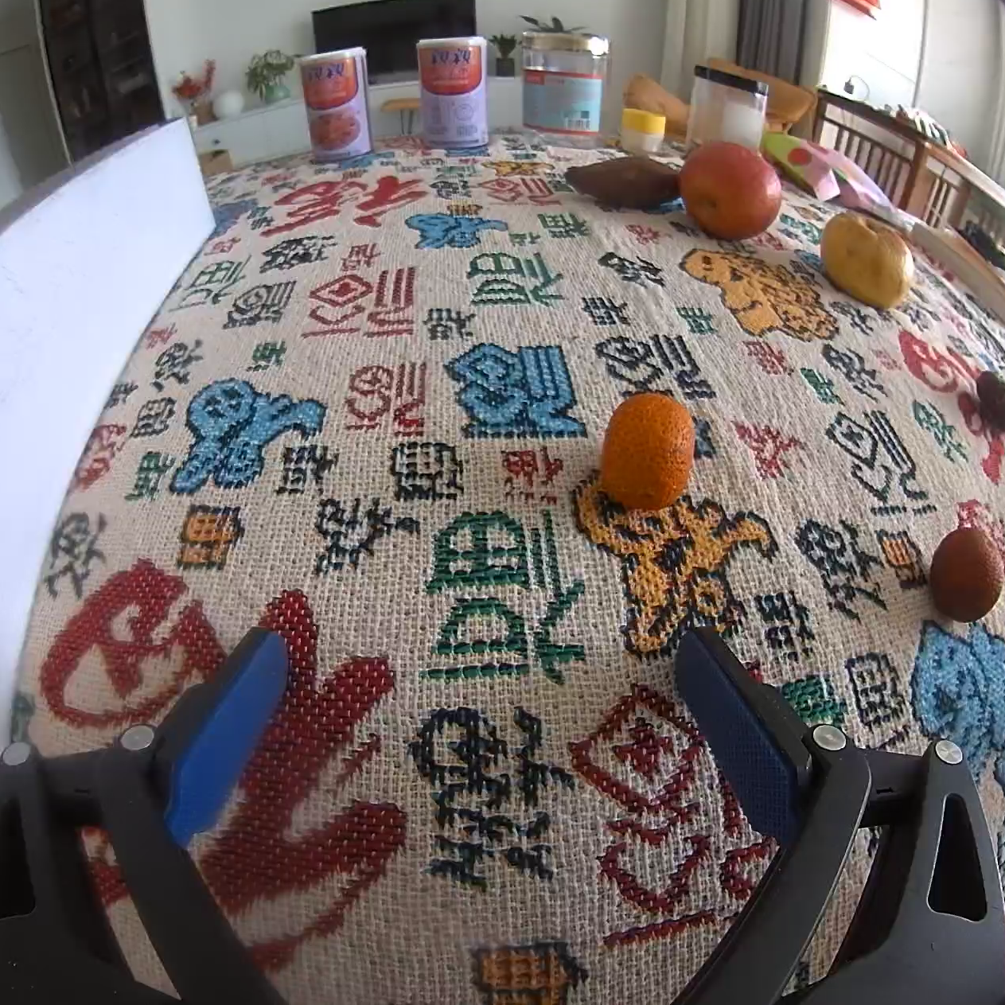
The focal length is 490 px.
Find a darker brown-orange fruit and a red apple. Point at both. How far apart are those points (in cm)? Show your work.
Darker brown-orange fruit: pixel (648, 449), depth ≈ 11.9 cm
Red apple: pixel (731, 191), depth ≈ 22.5 cm
Difference across the image ≈ 20.6 cm
Depth difference = 22.5 − 11.9 = 10.6 cm
Total distance = √(difference across the image² + depth difference²) = √(20.6² + 10.6²) = 23.2 cm
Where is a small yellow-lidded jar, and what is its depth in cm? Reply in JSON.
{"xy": [639, 126], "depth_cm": 37.8}
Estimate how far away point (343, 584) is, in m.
0.126
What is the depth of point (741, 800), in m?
0.070
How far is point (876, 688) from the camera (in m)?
0.098
